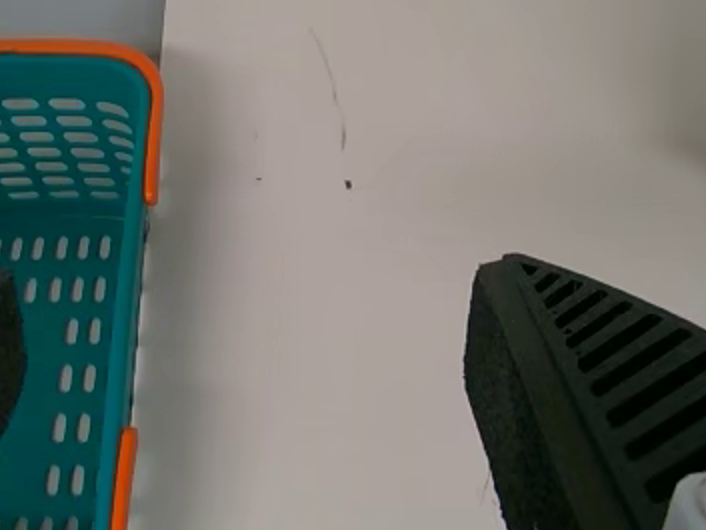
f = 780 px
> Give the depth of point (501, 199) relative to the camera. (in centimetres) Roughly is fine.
50 centimetres
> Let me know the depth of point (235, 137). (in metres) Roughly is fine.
0.51 metres
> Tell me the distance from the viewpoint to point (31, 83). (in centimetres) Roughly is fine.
50 centimetres
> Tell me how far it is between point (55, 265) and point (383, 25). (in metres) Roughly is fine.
0.32 metres
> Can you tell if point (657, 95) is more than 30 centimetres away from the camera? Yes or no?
yes
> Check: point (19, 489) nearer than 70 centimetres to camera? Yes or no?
yes
